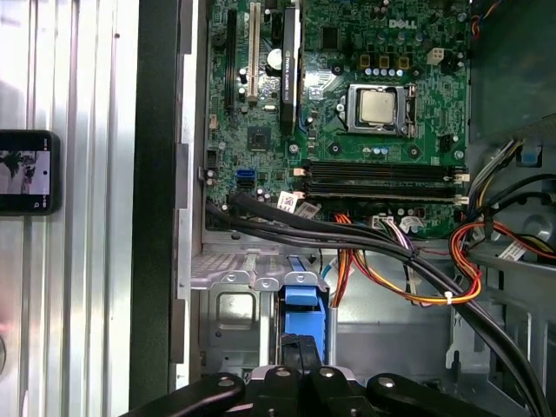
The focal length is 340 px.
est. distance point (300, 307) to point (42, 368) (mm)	301
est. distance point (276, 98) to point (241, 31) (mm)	70
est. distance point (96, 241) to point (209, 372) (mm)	168
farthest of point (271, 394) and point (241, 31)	point (241, 31)
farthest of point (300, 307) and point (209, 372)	point (209, 372)
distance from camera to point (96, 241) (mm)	332
